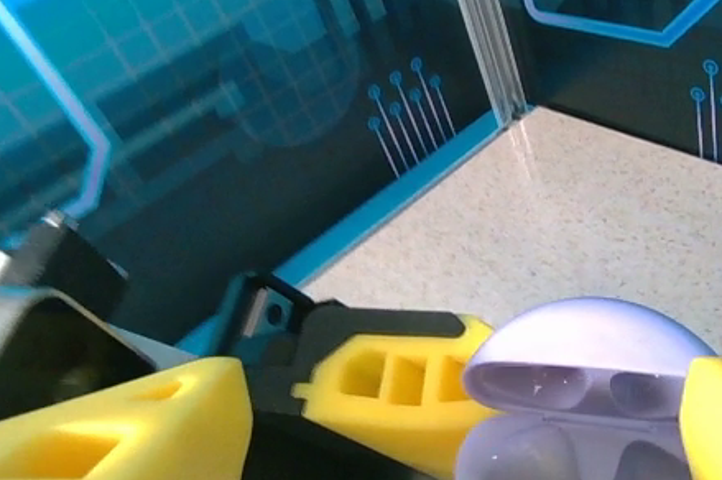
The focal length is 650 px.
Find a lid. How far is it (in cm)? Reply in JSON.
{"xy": [610, 359], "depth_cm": 10.4}
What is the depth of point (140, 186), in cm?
70.2
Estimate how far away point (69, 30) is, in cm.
61.9
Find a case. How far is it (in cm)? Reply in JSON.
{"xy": [581, 373], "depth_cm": 10.8}
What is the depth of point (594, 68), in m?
0.826
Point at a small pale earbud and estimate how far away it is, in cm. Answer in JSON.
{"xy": [535, 472], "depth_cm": 11.3}
